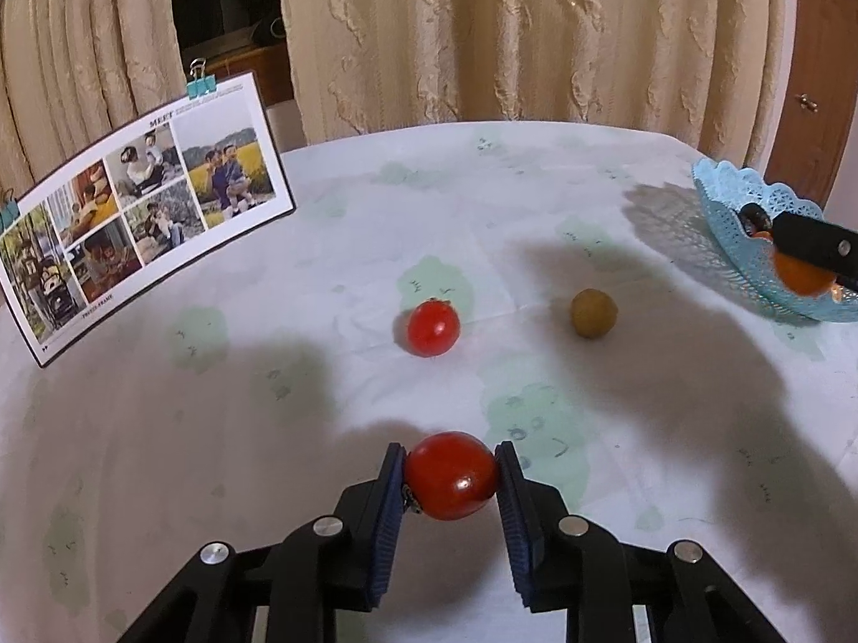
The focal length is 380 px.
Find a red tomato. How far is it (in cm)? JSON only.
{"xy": [452, 475], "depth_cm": 10.6}
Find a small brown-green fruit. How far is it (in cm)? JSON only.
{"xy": [593, 314], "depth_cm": 18.6}
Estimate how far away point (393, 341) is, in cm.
19.8
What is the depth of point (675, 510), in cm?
13.1
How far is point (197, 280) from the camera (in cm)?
24.8
